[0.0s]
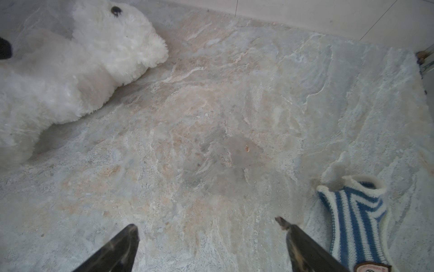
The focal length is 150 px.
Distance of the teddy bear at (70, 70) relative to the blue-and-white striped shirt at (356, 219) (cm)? Just about 45.0 cm.
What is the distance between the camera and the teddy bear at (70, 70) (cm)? 21.1 cm or so.
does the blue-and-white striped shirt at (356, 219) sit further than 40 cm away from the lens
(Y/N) N.
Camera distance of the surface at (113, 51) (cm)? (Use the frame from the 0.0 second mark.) About 23.7 cm from the camera.
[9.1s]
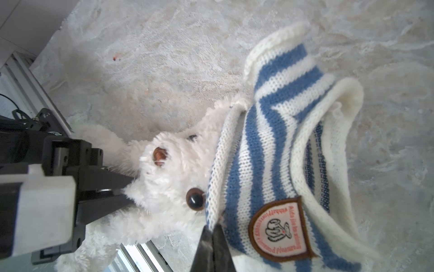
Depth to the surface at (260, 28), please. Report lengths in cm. Roughly 28.2 cm from the viewpoint.
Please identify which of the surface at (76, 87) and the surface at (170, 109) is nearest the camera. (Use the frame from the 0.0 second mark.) I'd say the surface at (76, 87).
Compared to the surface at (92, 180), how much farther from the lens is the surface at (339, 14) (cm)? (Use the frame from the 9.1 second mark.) By about 11.5 cm.
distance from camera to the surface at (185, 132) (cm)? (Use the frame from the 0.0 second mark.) I'd estimate 27.1 cm.
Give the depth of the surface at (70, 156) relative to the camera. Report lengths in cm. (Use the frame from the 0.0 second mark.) 25.3 cm or so.
